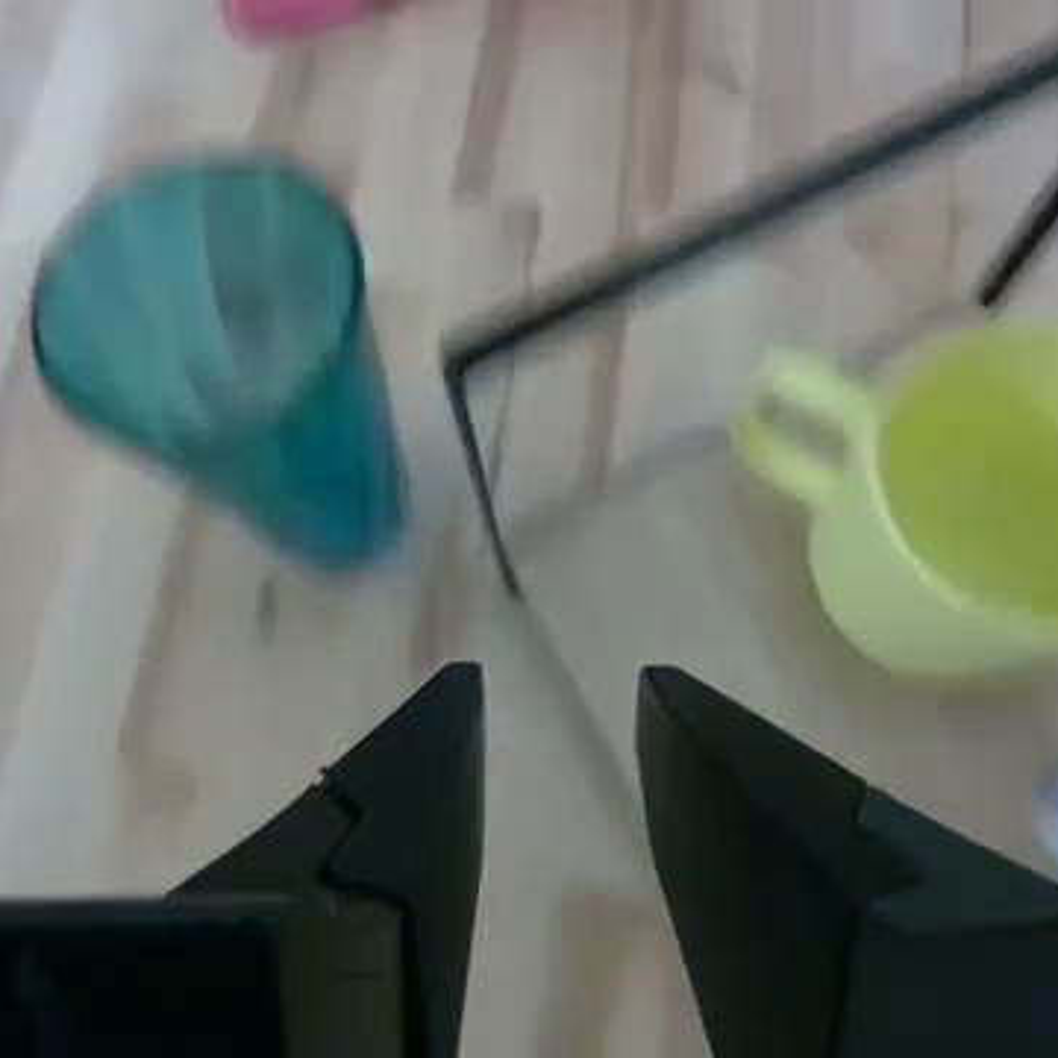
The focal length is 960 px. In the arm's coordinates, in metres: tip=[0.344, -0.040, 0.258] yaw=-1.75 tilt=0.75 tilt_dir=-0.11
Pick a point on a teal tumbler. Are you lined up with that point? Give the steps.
Teal tumbler: pixel (248, 312)
Spot straight below the gripper: (554, 862)
Offset right in the image ≈ -0.093 m
Offset up in the image ≈ 0.158 m
Image right, in the arm's axes = (cos(yaw), sin(yaw)) = (cos(-1.75), sin(-1.75)) = (-0.178, -0.984)
Image up, in the arm's axes = (-sin(yaw), cos(yaw)) = (0.984, -0.178)
Move = offset right * image right + offset up * image up = -0.093 * (-0.178, -0.984) + 0.158 * (0.984, -0.178) = (0.172, 0.063) m
Target = tip + move = (0.344, -0.040) + (0.172, 0.063) = (0.516, 0.023) m
Length of the move = sqrt(0.172^2 + 0.063^2) = 0.183 m
Lined up (within 0.02 m)? 0.183 >= 0.02, so no
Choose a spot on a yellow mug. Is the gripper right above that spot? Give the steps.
Yellow mug: pixel (1027, 501)
Spot straight below the gripper: (554, 862)
Offset right in the image ≈ 0.150 m
Offset up in the image ≈ 0.101 m
Image right, in the arm's axes = (cos(yaw), sin(yaw)) = (cos(-1.75), sin(-1.75)) = (-0.178, -0.984)
Image up, in the arm's axes = (-sin(yaw), cos(yaw)) = (0.984, -0.178)
Move = offset right * image right + offset up * image up = 0.150 * (-0.178, -0.984) + 0.101 * (0.984, -0.178) = (0.073, -0.166) m
Target = tip + move = (0.344, -0.040) + (0.073, -0.166) = (0.417, -0.206) m
Length of the move = sqrt(0.073^2 + (-0.166)^2) = 0.181 m
Lined up (within 0.02 m)? 0.181 >= 0.02, so no
